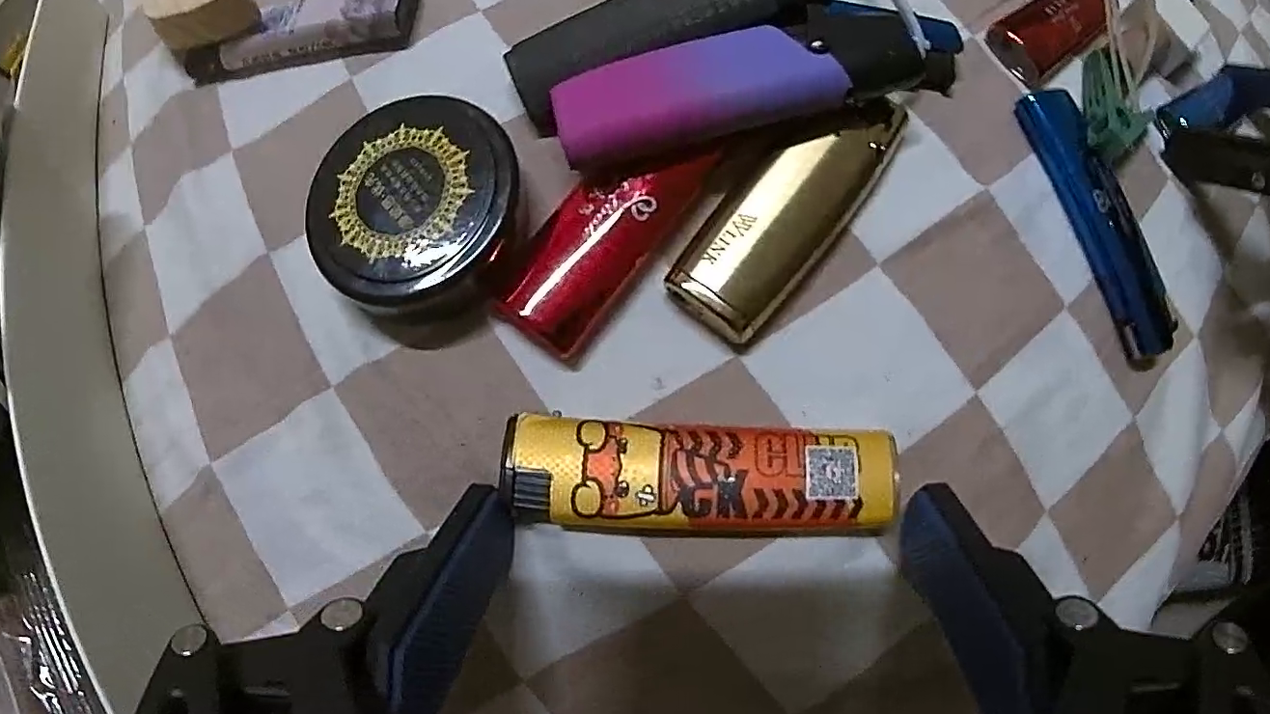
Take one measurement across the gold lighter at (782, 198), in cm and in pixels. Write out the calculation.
True size ≈ 2.3 cm
Endpoints: (752, 174), (833, 239)
Size in pixels = √((833 − 752)² + (239 − 174)²) = 104 px
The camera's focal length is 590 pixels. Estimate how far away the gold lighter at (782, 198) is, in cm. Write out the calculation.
Distance = focal length × true size / size in pixels = 590 × 2.3 / 104 = 13.0 cm
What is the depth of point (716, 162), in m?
0.127
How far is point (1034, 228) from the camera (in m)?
0.146
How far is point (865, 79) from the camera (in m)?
0.118
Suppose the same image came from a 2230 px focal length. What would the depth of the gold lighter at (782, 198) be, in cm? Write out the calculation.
Distance = focal length × true size / size in pixels = 2230 × 2.3 / 104 = 49.3 cm
